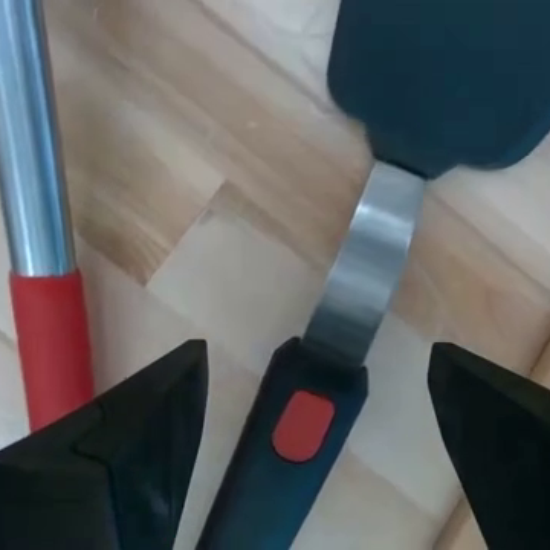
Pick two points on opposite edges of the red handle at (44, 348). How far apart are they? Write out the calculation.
Physical size ≈ 1.9 cm
Edges: (18, 352), (88, 343)
Size in pixels = √((88 − 18)² + (352 − 343)²) = 71 px
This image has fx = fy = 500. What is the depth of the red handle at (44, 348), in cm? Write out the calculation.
Distance = focal length × physical size / size in pixels = 500 × 1.9 / 71 = 13.4 cm
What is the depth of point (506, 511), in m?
0.077
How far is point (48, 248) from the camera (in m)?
0.136
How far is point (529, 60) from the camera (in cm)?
12.7
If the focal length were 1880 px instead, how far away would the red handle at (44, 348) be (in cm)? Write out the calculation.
Distance = focal length × physical size / size in pixels = 1880 × 1.9 / 71 = 50.3 cm
